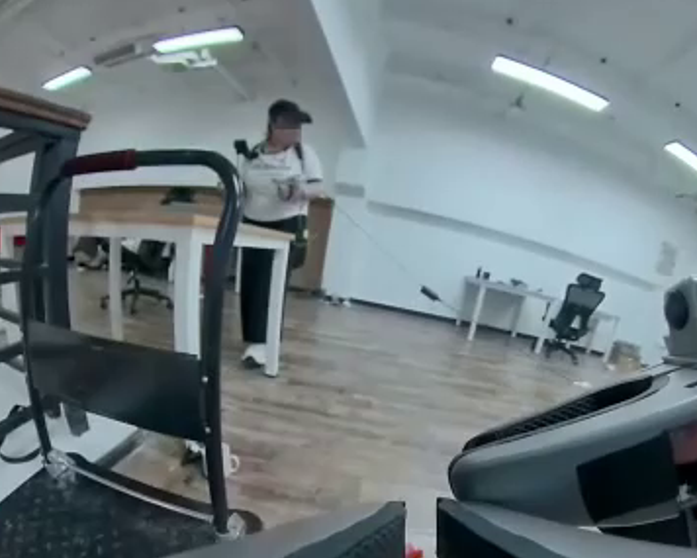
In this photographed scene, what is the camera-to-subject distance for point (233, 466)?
0.798 meters

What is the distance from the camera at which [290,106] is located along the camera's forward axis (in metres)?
1.744

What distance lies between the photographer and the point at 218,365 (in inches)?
16.35

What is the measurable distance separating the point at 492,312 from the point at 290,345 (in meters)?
3.256

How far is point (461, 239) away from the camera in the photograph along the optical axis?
4096 mm

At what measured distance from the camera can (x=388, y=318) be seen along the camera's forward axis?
12.360 ft

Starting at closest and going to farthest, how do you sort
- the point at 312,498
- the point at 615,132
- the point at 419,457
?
the point at 312,498 → the point at 419,457 → the point at 615,132

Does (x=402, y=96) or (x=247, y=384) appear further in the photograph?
(x=402, y=96)

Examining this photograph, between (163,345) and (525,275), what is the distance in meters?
4.325

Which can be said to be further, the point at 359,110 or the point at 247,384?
the point at 359,110

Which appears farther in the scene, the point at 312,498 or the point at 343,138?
the point at 343,138

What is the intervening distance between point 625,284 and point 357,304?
14.093 feet

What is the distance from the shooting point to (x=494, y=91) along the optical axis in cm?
349.1

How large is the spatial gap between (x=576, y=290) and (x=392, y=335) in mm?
2254

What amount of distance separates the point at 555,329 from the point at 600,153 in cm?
284.8

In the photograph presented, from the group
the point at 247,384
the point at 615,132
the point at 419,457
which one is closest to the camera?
the point at 419,457

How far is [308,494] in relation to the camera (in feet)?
2.468

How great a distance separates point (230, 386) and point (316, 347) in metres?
0.871

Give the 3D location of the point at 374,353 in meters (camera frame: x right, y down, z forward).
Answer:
(0.193, 0.565, 2.246)

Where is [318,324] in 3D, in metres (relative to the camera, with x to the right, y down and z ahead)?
(-0.299, 0.426, 2.922)

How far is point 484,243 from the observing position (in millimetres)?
4027

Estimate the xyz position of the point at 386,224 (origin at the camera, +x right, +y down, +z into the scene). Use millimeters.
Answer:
(519, -780, 4289)

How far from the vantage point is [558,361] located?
2934 millimetres
